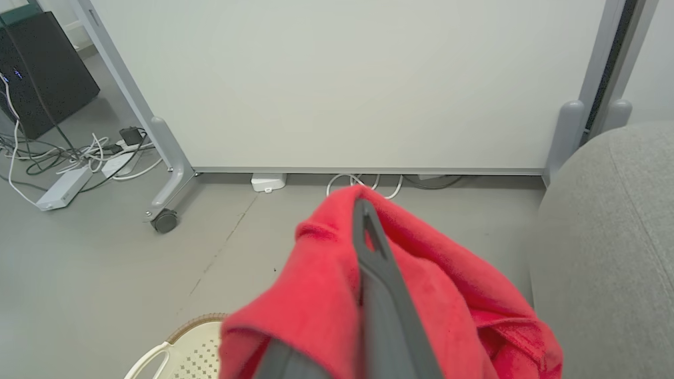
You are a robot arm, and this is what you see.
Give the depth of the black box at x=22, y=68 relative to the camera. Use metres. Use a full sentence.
From the viewpoint of this photo, the black box at x=22, y=68 is 1.48 metres away.
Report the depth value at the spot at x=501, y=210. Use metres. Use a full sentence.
From the lens, the spot at x=501, y=210 is about 0.73 metres away.
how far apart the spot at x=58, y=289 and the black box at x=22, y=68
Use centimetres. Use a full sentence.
The spot at x=58, y=289 and the black box at x=22, y=68 sit about 129 centimetres from each other.
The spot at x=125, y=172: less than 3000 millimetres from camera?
Yes
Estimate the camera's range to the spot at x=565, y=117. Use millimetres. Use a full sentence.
Seen from the camera, the spot at x=565, y=117 lies at a depth of 604 millimetres.
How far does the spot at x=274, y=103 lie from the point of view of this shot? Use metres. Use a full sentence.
The camera is separated from the spot at x=274, y=103 by 0.75 metres.
